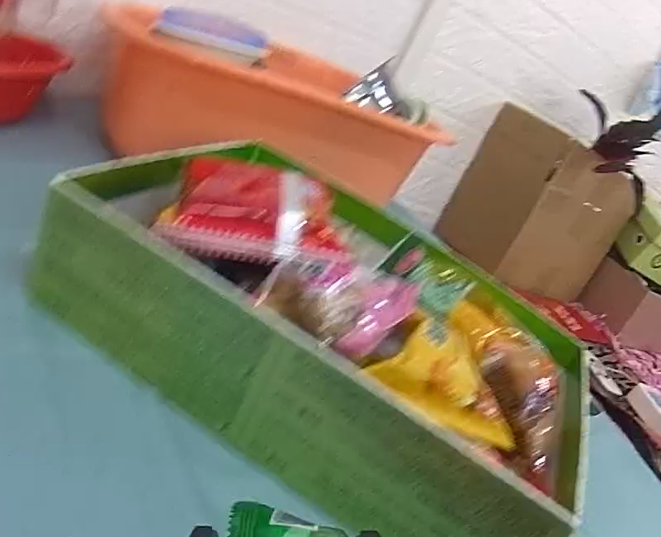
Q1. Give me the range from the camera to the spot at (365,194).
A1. Around 570 mm.

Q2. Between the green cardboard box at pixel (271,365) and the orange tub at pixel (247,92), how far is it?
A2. Around 269 mm.

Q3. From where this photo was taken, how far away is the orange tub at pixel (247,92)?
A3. Around 447 mm.

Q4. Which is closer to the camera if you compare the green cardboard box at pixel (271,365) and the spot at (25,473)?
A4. The spot at (25,473).

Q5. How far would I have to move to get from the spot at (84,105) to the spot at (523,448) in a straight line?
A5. Around 539 mm.

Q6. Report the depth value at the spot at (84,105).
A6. Around 598 mm.

